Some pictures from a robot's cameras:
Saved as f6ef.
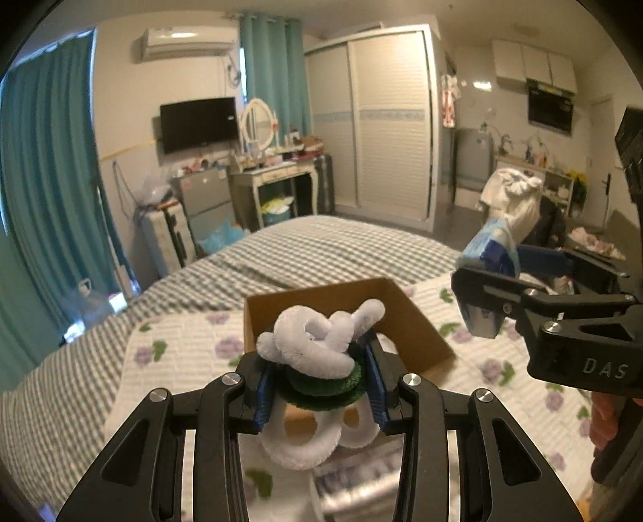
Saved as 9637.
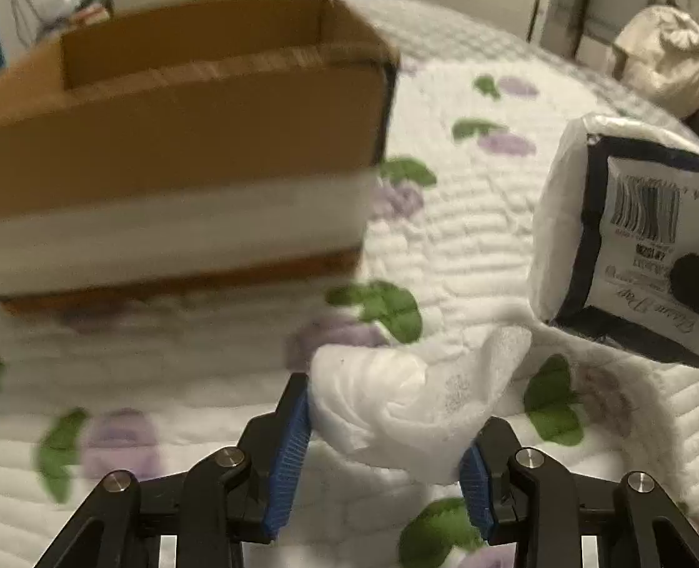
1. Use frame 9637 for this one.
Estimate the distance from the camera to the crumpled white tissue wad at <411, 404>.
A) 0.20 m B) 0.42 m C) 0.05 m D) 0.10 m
D
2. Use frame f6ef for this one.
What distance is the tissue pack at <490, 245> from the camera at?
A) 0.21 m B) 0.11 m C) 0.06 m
B
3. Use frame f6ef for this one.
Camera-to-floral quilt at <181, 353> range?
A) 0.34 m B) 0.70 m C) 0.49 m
A
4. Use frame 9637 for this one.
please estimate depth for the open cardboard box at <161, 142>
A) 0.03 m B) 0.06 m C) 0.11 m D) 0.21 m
C
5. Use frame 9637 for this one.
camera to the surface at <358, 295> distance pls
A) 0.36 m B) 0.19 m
B
